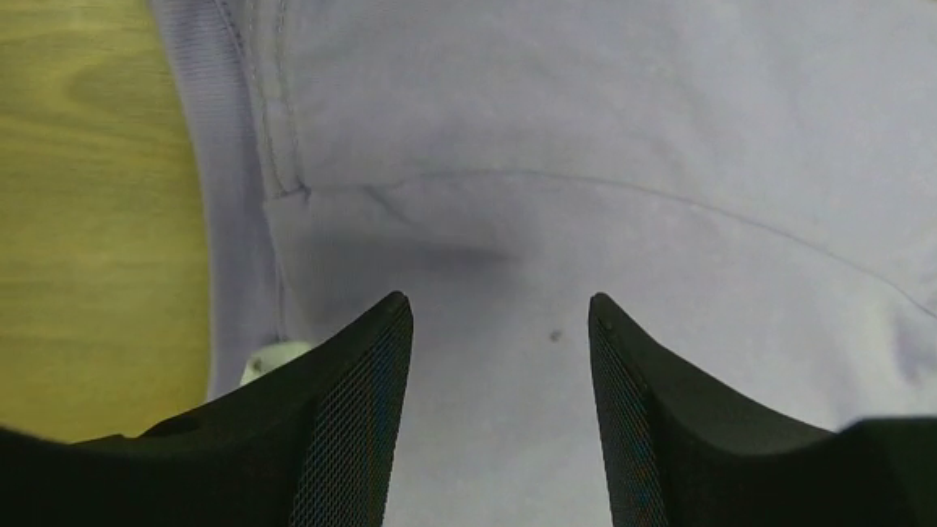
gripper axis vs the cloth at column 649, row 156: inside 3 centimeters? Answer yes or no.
no

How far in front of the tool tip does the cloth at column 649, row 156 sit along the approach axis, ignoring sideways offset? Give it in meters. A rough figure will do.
about 0.05 meters

